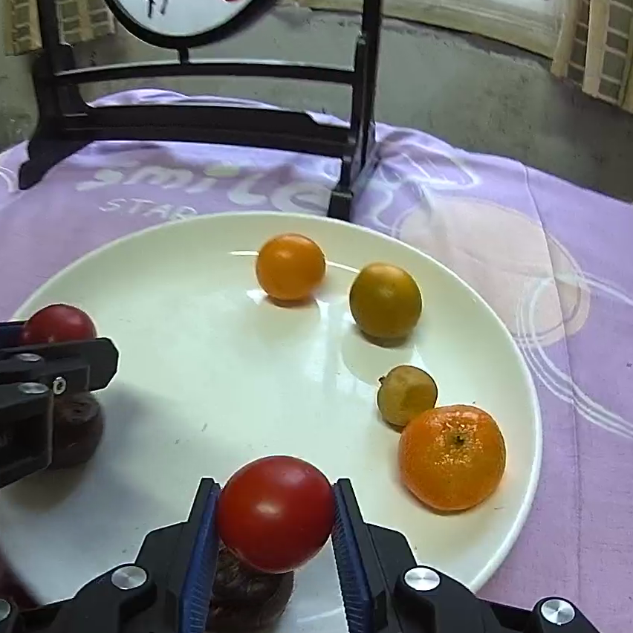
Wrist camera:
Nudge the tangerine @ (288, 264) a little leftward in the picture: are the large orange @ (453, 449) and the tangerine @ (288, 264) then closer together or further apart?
Further apart
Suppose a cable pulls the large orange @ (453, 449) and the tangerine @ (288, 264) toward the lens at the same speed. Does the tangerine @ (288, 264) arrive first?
No
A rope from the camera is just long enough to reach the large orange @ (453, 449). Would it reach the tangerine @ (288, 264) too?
No
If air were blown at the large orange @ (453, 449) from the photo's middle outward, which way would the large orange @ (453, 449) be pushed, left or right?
Right
